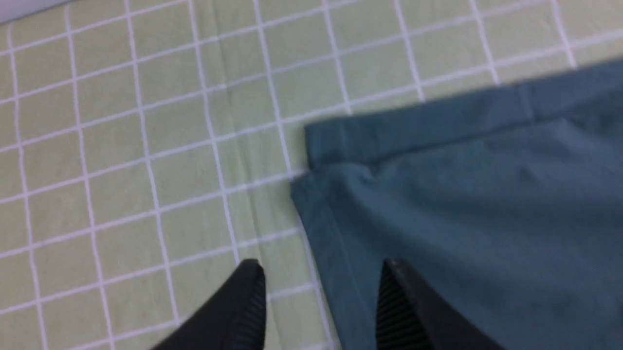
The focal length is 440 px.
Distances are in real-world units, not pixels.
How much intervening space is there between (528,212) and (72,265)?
299mm

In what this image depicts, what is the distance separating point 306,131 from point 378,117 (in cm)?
4.8

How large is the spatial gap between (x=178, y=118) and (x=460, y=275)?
0.215 meters

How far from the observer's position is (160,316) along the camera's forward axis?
291 millimetres

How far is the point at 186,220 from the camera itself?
0.979 ft

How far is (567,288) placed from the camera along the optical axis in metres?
0.253

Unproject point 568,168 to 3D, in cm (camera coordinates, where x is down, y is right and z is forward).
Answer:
(-0.7, 15.0, 26.0)

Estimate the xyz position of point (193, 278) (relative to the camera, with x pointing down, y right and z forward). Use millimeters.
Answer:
(65, -79, 291)

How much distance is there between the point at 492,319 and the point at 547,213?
70 millimetres

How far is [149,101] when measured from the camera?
0.318 m

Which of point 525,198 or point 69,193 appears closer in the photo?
point 525,198

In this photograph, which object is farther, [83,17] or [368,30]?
[83,17]

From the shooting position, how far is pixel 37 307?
0.997 feet

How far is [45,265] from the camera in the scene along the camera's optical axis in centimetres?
30.8

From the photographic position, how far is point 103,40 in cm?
33.3

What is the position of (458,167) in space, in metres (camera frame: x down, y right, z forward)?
(-0.008, 0.089, 0.270)

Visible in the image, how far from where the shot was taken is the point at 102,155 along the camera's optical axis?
31.6 centimetres

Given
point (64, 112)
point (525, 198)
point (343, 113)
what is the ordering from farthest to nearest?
point (64, 112), point (343, 113), point (525, 198)

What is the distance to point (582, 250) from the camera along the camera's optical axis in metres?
0.254

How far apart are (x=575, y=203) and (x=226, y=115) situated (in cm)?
22.7

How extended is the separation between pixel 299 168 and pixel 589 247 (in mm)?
178

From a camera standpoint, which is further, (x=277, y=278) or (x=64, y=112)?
(x=64, y=112)

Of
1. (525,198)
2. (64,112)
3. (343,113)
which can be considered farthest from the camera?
(64,112)
